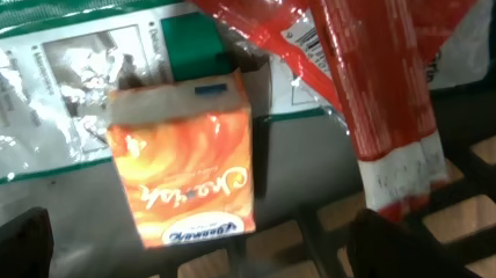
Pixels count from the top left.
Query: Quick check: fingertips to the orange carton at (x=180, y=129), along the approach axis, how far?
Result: That'd be 39 millimetres.
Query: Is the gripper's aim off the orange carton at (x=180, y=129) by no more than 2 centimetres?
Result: yep
